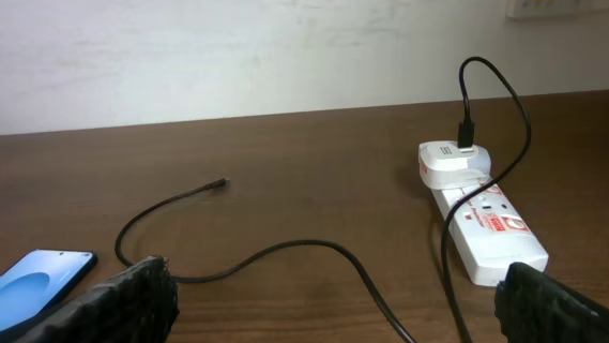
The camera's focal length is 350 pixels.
Determine whether the phone is within 700 mm of the end-effector fingertips.
A) Yes
B) No
A
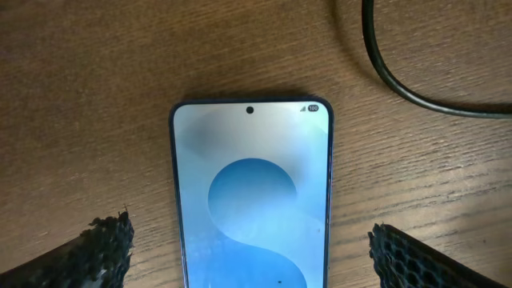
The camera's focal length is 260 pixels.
Determine whether the phone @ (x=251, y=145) is within 93 mm of the end-effector fingertips.
A) No
B) Yes
B
